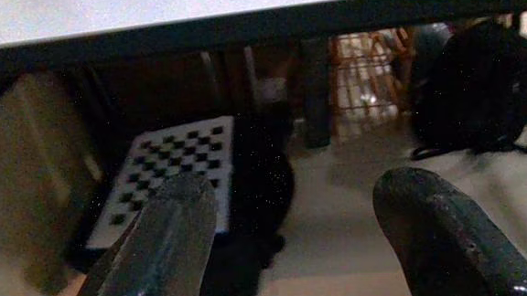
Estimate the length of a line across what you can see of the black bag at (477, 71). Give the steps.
Actual size ~ 34.2 cm
Edge pixels: (477, 24), (477, 153)
Size in pixels = 153 - 24 = 129 px
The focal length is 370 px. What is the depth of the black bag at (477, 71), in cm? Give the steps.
Depth = focal length * actual size / size in pixels = 370 * 34.2 / 129 = 98.1 cm
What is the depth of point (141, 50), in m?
0.239
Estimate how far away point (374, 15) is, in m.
0.222
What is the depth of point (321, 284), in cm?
83.5
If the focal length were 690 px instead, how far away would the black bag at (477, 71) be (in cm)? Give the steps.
Depth = focal length * actual size / size in pixels = 690 * 34.2 / 129 = 182.9 cm
